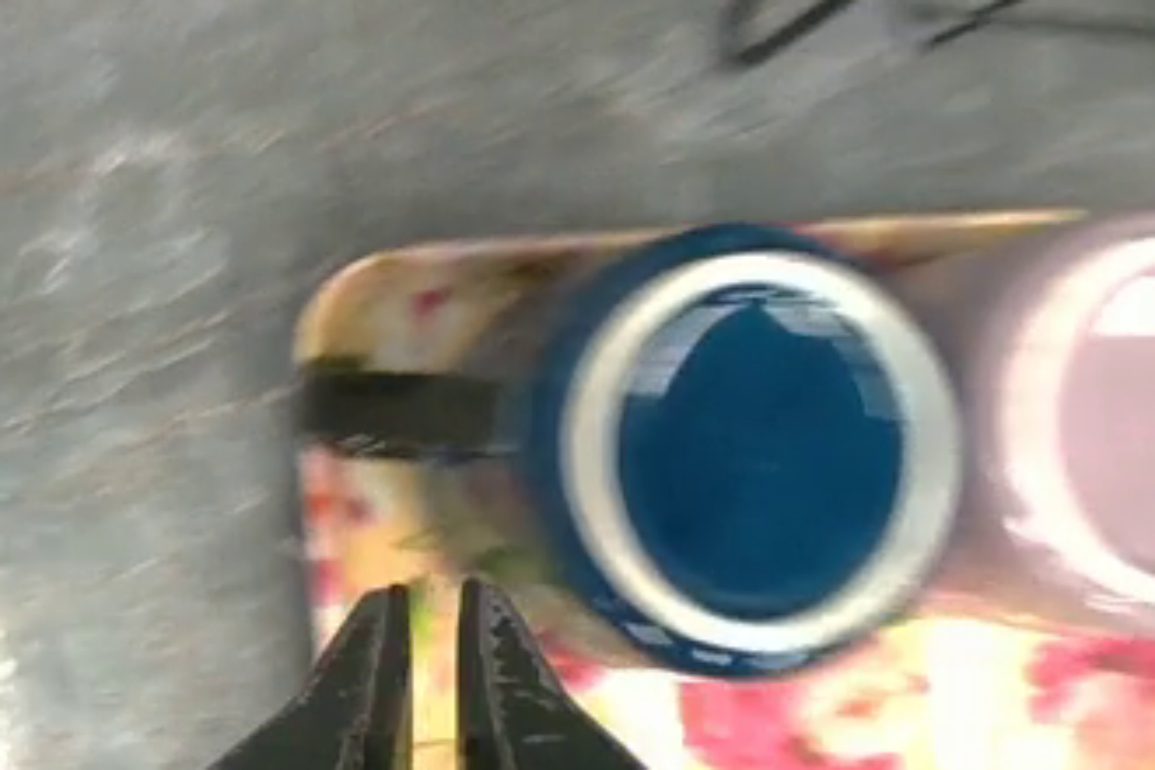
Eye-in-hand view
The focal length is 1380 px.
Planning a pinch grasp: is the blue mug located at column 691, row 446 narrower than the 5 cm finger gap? nope
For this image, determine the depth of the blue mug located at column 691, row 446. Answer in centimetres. About 24 cm from the camera.
